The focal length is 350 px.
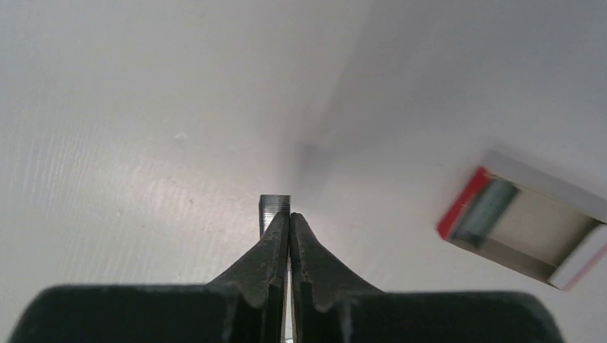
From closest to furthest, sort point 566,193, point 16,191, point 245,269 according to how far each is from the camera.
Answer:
point 245,269
point 566,193
point 16,191

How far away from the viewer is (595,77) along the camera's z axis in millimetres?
144

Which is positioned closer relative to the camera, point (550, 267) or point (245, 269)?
point (245, 269)

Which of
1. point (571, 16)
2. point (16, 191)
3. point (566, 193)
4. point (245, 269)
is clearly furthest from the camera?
point (16, 191)

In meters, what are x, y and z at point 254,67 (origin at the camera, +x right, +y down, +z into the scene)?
(-0.021, -0.045, 0.152)

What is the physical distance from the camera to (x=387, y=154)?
162mm

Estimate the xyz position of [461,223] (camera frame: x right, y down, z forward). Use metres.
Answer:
(0.073, 0.024, 0.165)

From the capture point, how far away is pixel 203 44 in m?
0.150

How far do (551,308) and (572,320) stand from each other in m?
0.014

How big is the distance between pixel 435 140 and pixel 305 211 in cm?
6.9

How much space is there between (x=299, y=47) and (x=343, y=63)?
0.019 meters

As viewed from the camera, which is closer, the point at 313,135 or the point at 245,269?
the point at 245,269

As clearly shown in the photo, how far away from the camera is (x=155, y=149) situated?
0.555 ft

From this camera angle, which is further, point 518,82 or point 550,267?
point 550,267

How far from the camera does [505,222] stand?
16.3 cm

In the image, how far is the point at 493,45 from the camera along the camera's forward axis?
0.468ft

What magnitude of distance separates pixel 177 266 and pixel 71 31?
12.7 cm

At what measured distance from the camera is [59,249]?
19.6 cm

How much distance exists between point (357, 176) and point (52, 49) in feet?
0.493

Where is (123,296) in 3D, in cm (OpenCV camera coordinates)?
(-1.7, 1.2, 3.2)

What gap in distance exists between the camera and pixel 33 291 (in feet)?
0.685

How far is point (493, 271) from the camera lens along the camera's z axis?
18.1cm

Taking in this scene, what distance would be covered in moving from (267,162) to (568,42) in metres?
0.132
